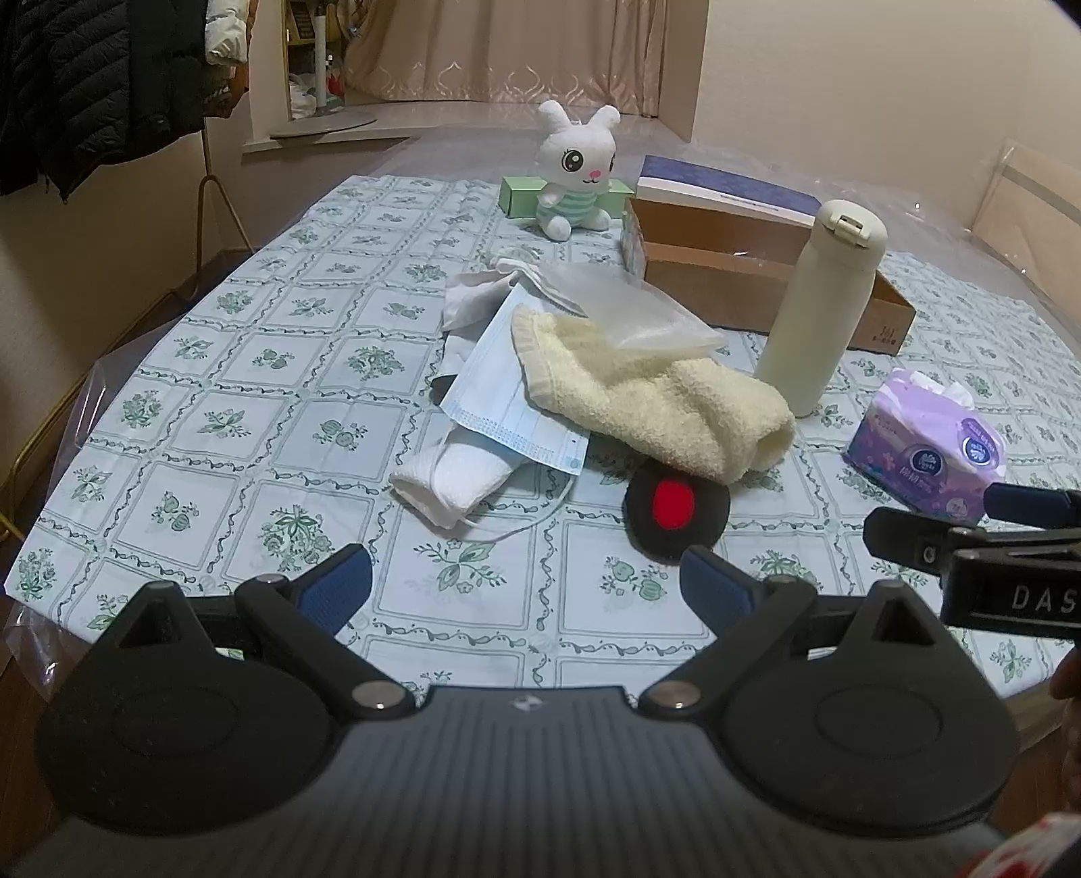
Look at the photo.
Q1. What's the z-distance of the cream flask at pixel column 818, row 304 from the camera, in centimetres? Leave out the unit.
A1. 32.9

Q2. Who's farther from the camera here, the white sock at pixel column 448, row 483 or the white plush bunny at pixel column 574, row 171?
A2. white plush bunny

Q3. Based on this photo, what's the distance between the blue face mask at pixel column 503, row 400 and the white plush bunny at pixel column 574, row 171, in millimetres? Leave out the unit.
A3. 397

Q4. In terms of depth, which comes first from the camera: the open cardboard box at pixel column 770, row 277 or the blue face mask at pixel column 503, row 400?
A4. blue face mask

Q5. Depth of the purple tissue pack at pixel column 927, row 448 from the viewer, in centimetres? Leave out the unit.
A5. 28.6

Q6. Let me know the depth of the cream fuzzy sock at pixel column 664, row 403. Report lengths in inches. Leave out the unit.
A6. 12.4

